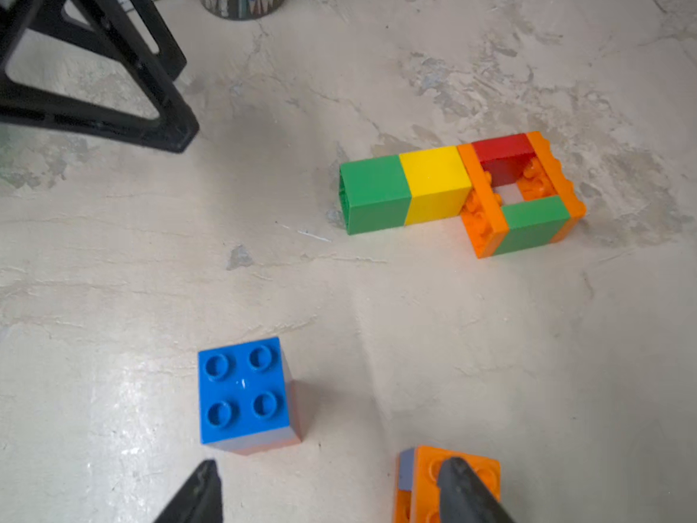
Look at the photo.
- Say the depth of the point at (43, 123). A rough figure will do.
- ~13 cm
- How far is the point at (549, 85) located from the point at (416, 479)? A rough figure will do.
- ~32 cm
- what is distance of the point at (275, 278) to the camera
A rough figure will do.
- ~25 cm
